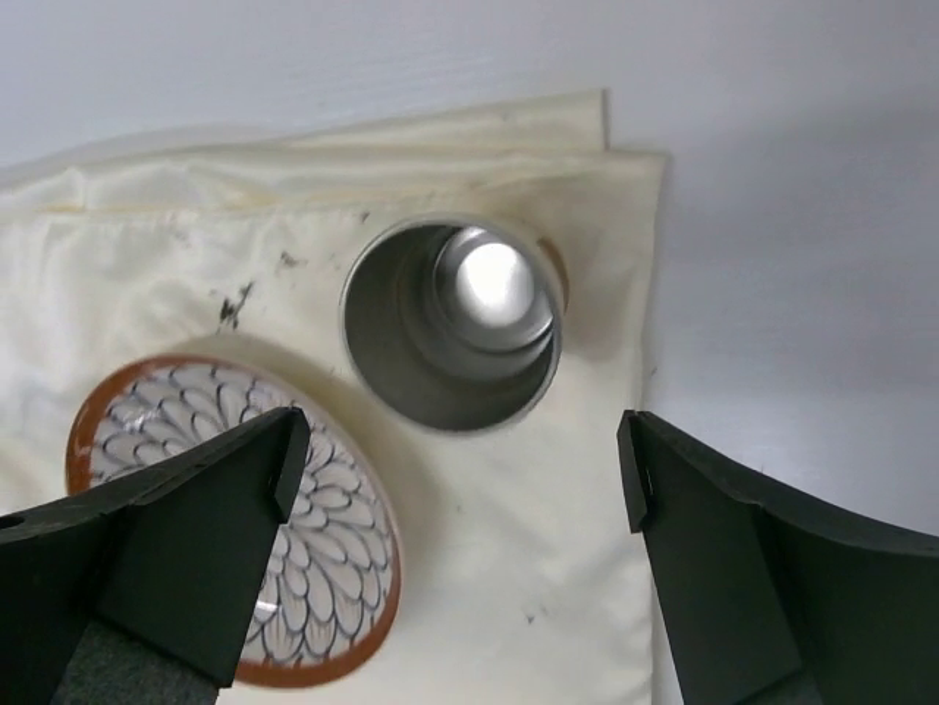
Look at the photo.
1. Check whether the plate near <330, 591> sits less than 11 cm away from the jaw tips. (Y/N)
N
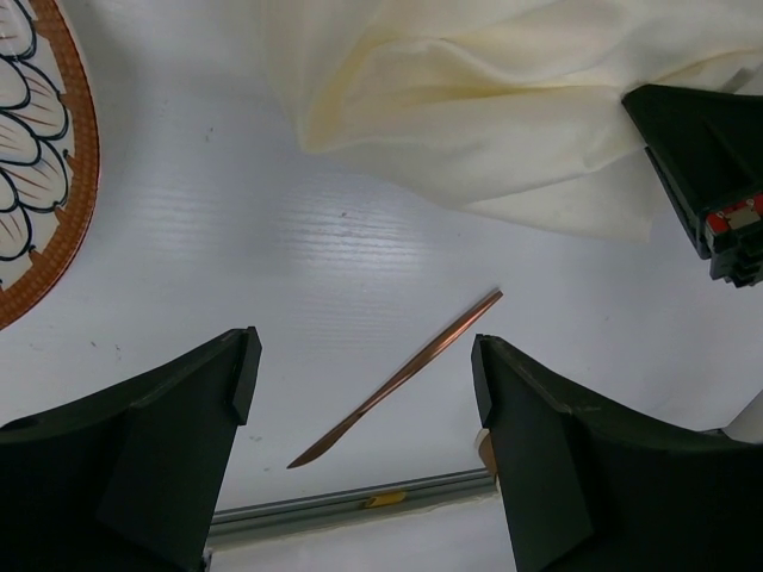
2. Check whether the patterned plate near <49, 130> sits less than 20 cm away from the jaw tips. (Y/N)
Y
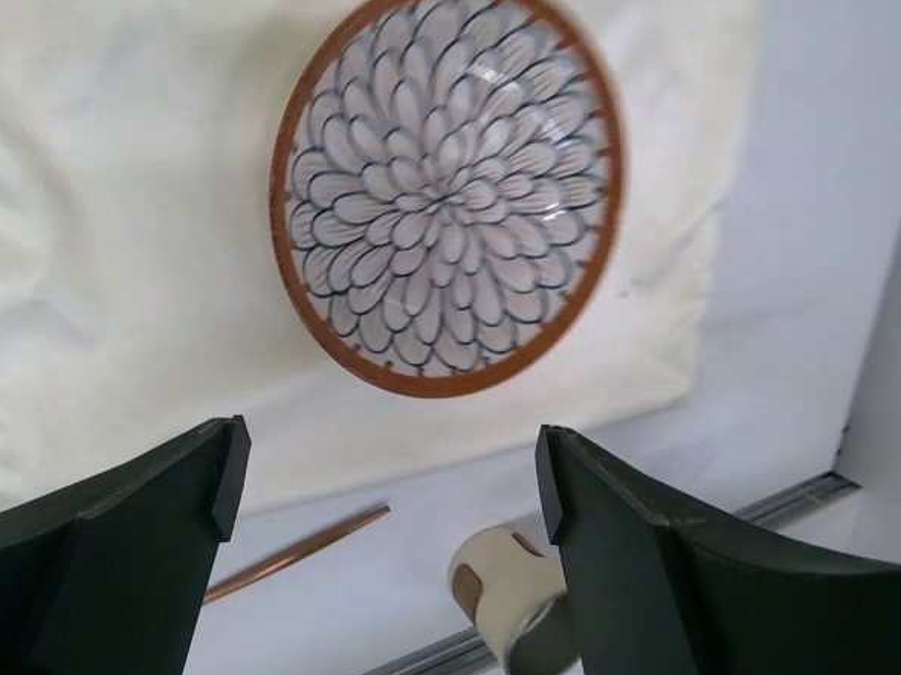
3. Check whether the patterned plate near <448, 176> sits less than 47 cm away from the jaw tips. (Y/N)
Y
